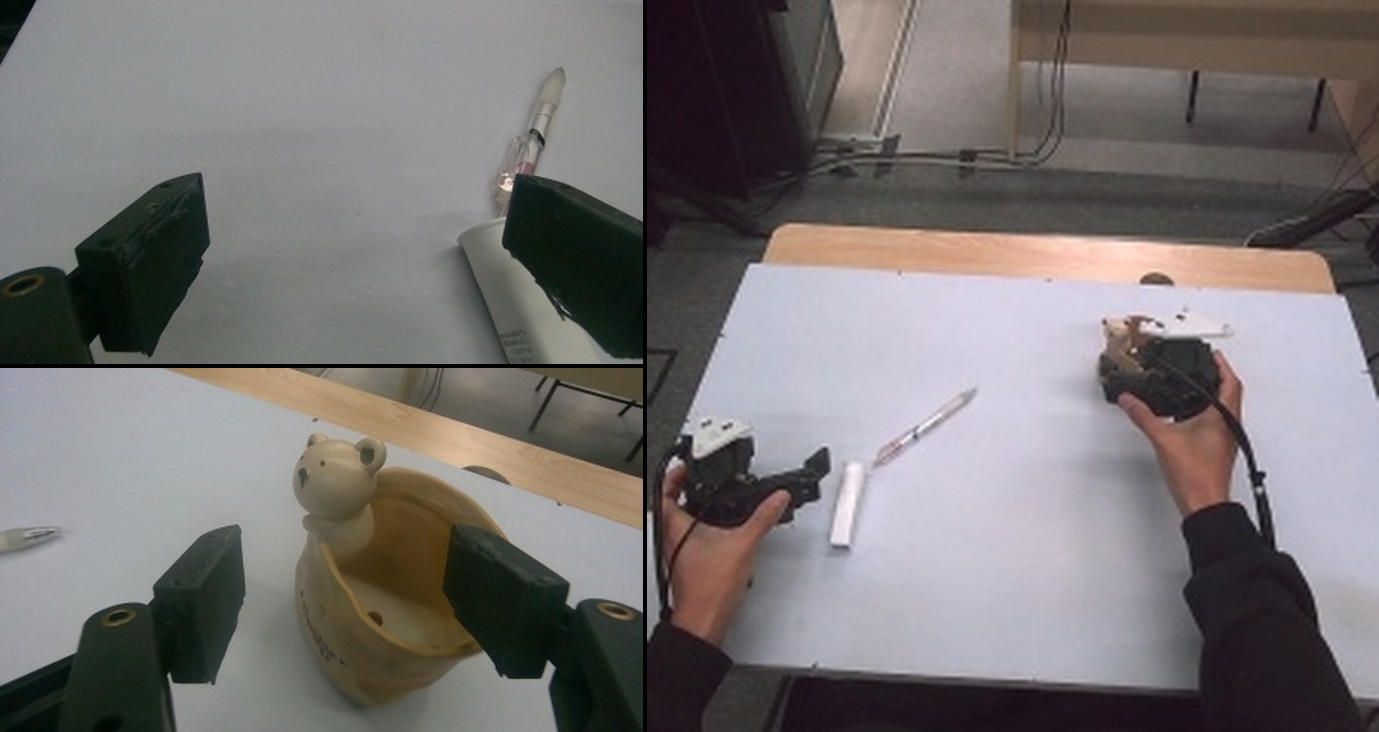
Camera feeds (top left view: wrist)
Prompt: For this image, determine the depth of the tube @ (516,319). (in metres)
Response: About 0.107 metres.

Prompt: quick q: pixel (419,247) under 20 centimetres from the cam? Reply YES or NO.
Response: YES.

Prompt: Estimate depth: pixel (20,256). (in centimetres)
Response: About 11.0 centimetres.

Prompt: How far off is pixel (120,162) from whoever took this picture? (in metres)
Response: About 0.136 metres.

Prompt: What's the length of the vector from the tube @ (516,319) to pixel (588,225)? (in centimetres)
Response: About 5.4 centimetres.

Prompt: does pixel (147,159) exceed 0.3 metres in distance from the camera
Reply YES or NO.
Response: NO.

